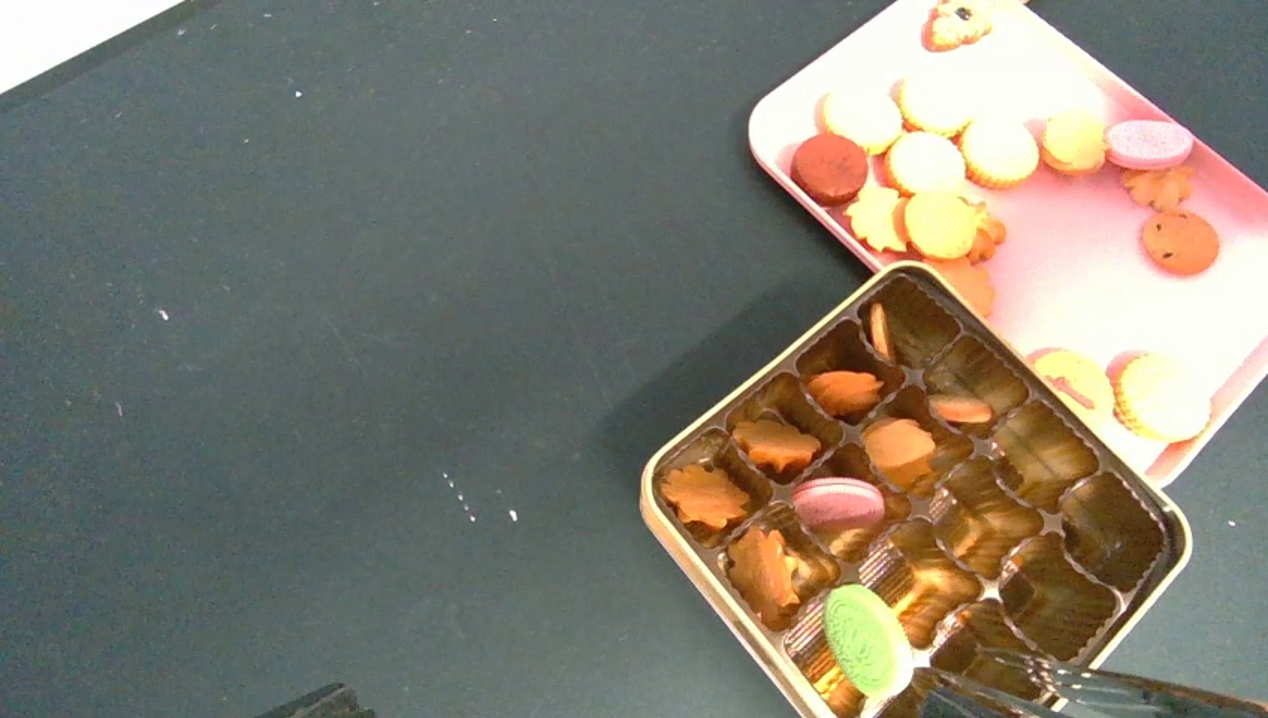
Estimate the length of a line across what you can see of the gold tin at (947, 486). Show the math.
Physical size: about 18.5 cm
Edge pixels: (767, 673), (1046, 385)
Size in the image = sqrt((1046 - 767)^2 + (673 - 385)^2) = 401 px
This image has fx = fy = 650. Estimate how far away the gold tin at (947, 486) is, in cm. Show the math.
Distance from the camera = focal length * physical size / size in the image = 650 * 18.5 / 401 = 30.0 cm
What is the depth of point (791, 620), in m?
0.272
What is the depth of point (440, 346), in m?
0.356
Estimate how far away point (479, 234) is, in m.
0.378
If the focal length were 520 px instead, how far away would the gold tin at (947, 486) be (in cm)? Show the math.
Distance from the camera = focal length * physical size / size in the image = 520 * 18.5 / 401 = 24.0 cm
